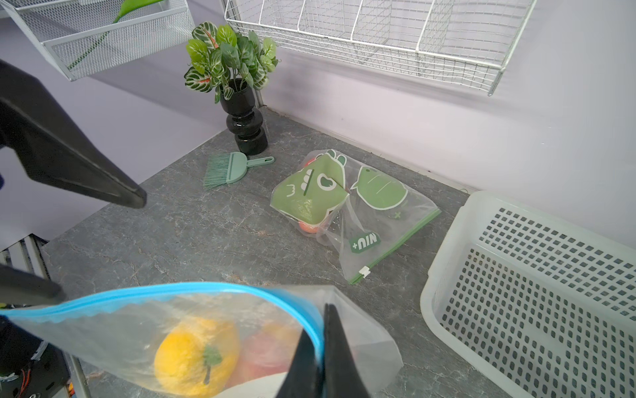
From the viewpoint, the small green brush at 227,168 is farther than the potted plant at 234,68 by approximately 0.13 meters.
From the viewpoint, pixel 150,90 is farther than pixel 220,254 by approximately 0.14 meters.
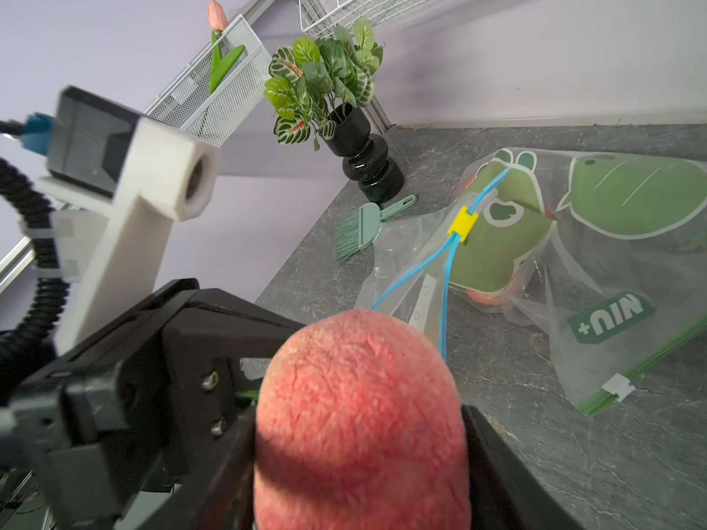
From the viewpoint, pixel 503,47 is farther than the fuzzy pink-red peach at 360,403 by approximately 0.39 meters.
